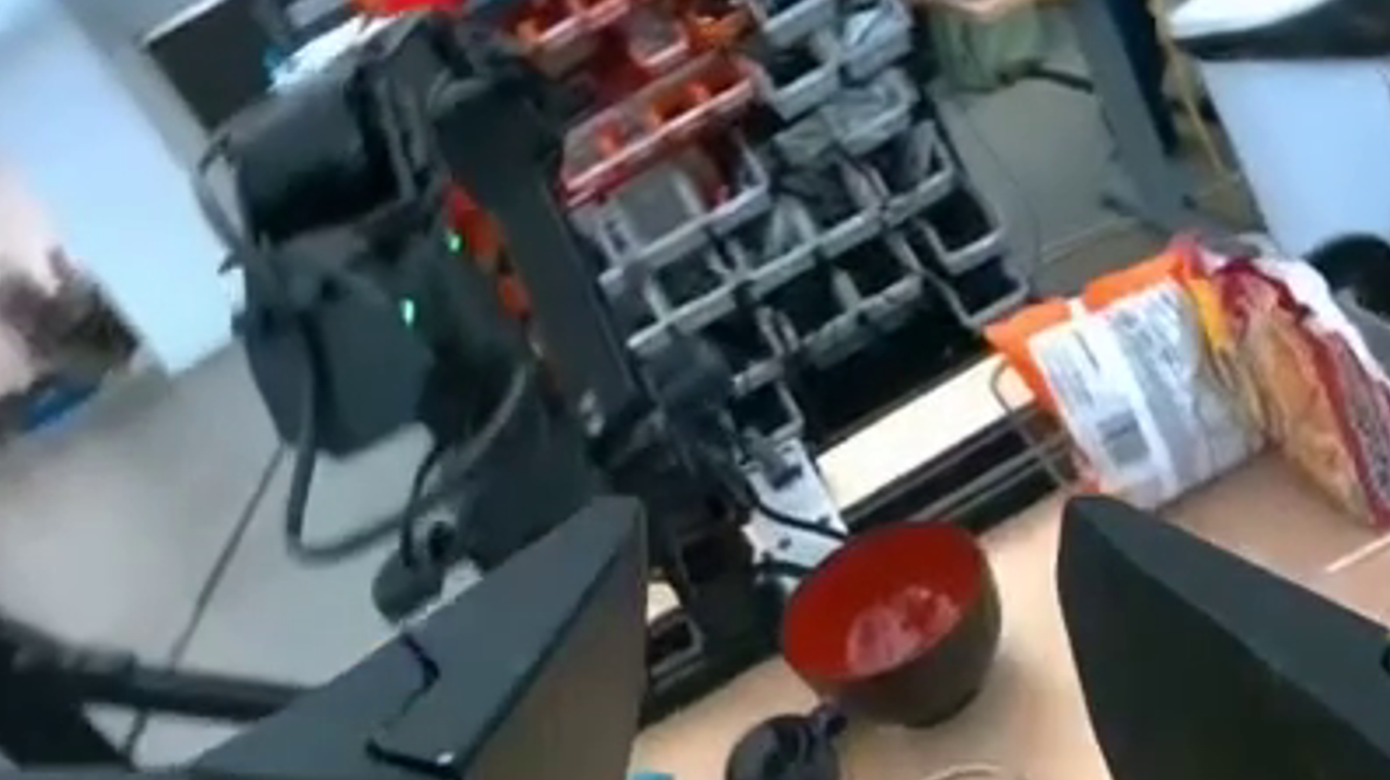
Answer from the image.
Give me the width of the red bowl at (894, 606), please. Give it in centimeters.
11.4 cm

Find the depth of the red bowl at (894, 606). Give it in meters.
0.601 m

